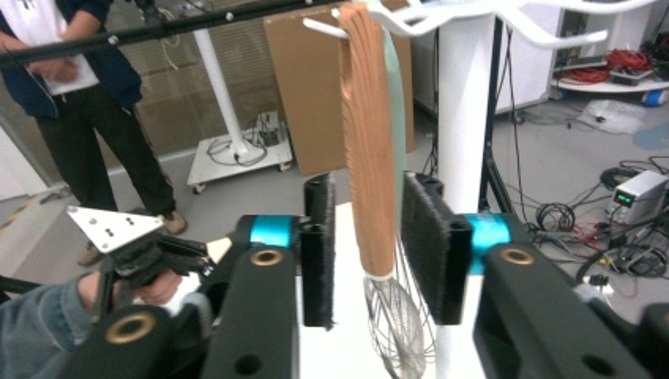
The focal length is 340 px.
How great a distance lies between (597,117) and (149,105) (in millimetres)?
2945

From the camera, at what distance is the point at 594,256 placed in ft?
4.07

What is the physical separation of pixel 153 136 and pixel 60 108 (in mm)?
1221

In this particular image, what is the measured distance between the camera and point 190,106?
2.50 m

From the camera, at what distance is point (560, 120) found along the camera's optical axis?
2146 millimetres

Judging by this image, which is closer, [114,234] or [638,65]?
[114,234]

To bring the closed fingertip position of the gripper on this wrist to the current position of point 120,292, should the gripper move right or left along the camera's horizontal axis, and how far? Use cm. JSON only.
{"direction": "left", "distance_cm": 24.7}

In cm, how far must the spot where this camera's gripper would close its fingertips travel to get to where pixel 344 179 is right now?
188.5

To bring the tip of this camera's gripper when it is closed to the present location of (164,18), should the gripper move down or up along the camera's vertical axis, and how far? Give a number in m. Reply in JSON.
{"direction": "up", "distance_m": 0.513}

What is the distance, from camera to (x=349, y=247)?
2.055ft

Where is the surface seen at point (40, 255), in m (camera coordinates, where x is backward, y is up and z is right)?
(-1.897, -0.371, -1.643)

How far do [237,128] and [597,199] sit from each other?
2013 mm

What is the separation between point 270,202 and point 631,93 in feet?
7.92

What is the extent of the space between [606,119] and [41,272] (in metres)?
3.27

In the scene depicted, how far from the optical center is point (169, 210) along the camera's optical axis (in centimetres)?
183.3

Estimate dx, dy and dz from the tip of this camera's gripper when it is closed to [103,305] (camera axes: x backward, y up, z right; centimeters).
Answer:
(-25.1, -11.9, -25.6)

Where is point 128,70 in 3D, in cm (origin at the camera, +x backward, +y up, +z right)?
(-148.4, 51.5, -89.9)

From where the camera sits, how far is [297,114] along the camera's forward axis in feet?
6.26

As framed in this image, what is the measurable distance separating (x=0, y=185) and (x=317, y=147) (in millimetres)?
2434

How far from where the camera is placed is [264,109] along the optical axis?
254.9 cm

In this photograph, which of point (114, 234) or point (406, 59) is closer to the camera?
point (114, 234)

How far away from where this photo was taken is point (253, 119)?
2568mm

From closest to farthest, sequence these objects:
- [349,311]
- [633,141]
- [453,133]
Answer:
[453,133]
[349,311]
[633,141]

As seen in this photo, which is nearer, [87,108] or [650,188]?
[650,188]

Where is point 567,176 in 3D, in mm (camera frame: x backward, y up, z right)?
(-1707, 62, 1164)

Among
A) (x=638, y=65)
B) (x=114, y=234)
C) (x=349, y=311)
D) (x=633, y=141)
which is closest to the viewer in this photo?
(x=114, y=234)

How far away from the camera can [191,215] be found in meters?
1.96
